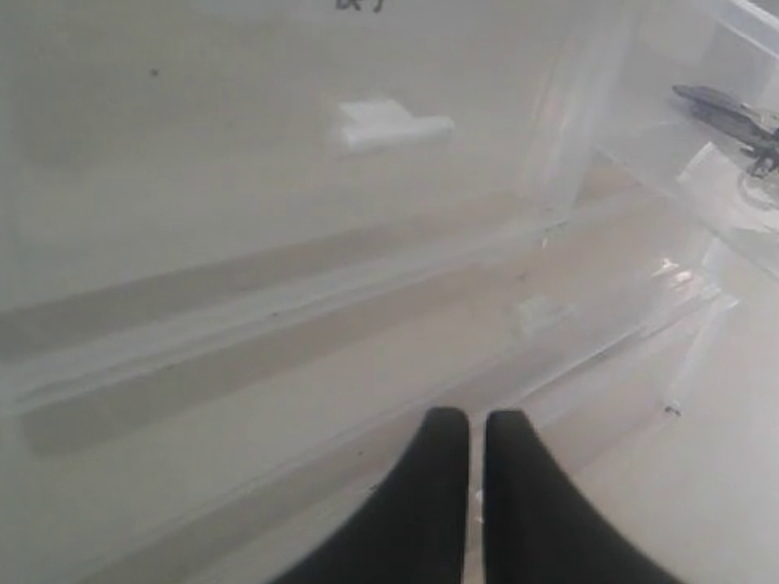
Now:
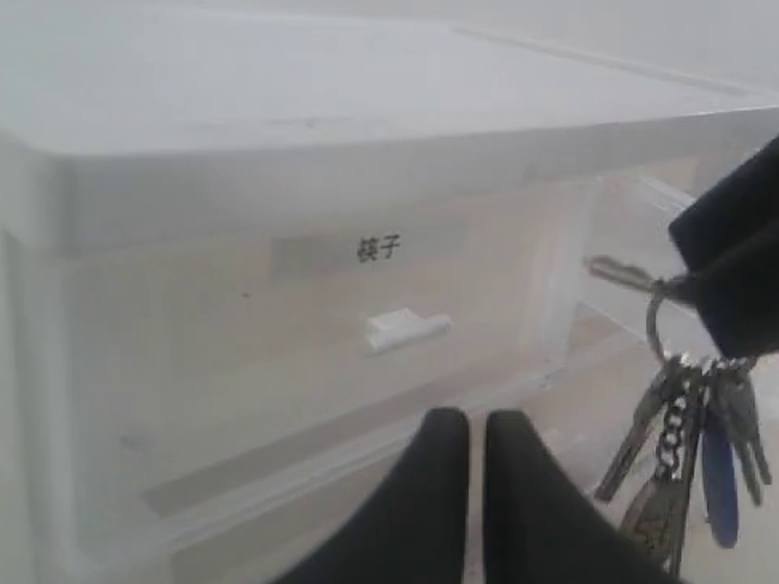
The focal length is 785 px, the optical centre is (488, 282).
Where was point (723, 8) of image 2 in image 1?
out of view
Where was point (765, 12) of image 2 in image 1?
out of view
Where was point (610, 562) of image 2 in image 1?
on the gripper
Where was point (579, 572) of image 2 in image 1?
on the gripper
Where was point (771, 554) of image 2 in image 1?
[720, 432]
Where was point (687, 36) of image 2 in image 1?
out of view
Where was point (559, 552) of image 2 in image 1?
on the gripper
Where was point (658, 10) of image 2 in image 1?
out of view
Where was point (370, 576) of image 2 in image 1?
on the gripper
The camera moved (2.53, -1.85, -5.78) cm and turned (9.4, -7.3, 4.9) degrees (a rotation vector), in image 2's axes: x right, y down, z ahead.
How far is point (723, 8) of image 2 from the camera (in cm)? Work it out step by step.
Same point in image 1: out of view, so can't triangulate
Depth ~ 65.9 cm
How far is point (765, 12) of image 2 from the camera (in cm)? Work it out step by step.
Same point in image 1: out of view, so can't triangulate
Depth ~ 65.8 cm
